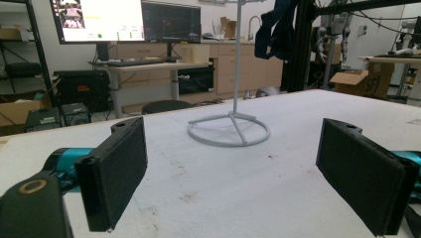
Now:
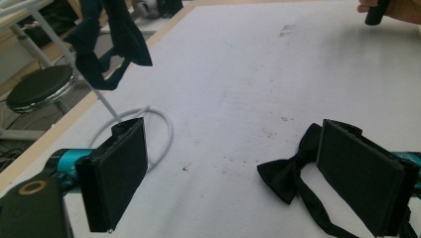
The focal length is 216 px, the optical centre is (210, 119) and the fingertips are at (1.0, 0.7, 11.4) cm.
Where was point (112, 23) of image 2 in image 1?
[280, 25]
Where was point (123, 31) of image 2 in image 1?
[284, 31]
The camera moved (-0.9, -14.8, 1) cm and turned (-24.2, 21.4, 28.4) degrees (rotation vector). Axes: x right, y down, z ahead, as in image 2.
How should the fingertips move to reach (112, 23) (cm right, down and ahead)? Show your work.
Same point in image 1: (280, 25)
Lens distortion: small
Corrected for the turn = (280, 25) rotated by (24.2, -21.4, -28.4) degrees = (109, -125)
Disparity in y = -125 - 23 = -148 px
Pixels from centre = -125 - 119 = -244 px
Depth = (focal length × move down - pixels from centre × move ahead) / disparity = (216 × (-14.8) - (-244) × 1) / (-148) = (-3196.8 - (-244)) / (-148) = -2952.8 / (-148) = 20.0 cm
Right of the camera ≈ -9.2 cm
Down from the camera ≈ -9.0 cm
Offset = (right, down, depth) - fingertips = (-9.2, -9.0, 20.0) - (1.0, 0.7, 11.4) = (-10.2, -9.7, 8.6) cm
Would the fingertips close on that exact spot? no
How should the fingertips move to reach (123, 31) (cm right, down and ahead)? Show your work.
Same point in image 1: (284, 31)
Lens distortion: small
Corrected for the turn = (284, 31) rotated by (24.2, -21.4, -28.4) degrees = (119, -115)
Disparity in y = -115 - 31 = -146 px
Pixels from centre = -115 - 119 = -234 px
Depth = (focal length × move down - pixels from centre × move ahead) / disparity = (216 × (-14.8) - (-234) × 1) / (-146) = (-3196.8 - (-234)) / (-146) = -2962.8 / (-146) = 20.3 cm
Right of the camera = (x - centre x) × depth / focal length = (123 - 210) × 20.3 / 216 = -8.2 cm
Down from the camera = (y - centre y) × depth / focal length = (31 - 119) × 20.3 / 216 = -8.3 cm
Offset = (right, down, depth) - fingertips = (-8.2, -8.3, 20.3) - (1.0, 0.7, 11.4) = (-9.2, -9.0, 8.9) cm
Would the fingertips close on that exact spot? no
